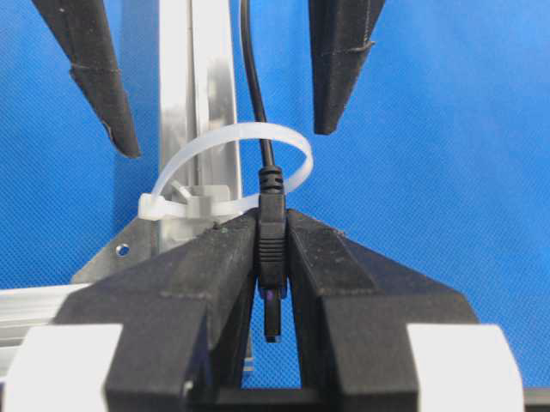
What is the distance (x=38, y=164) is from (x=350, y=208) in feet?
0.424

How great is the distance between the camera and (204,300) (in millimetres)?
74

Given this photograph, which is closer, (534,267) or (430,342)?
(430,342)

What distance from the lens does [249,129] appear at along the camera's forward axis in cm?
13.3

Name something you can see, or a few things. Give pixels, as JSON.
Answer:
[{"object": "wire", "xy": [270, 245]}]

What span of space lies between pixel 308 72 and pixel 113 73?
13.4cm

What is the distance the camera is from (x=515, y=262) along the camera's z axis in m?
0.212

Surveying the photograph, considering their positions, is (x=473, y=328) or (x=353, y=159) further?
(x=353, y=159)

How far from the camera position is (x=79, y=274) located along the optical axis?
18.1 centimetres

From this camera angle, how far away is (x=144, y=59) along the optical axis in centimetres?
25.1

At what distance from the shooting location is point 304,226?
0.432 ft

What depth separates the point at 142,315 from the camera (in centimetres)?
7.1

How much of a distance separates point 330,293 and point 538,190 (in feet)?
0.599

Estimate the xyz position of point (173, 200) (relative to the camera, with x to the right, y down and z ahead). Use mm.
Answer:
(-31, -1, 183)

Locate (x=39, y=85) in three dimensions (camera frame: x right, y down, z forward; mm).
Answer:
(-100, -52, 243)

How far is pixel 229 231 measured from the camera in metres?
0.125

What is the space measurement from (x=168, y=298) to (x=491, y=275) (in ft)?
0.553

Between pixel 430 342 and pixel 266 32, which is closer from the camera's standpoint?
pixel 430 342
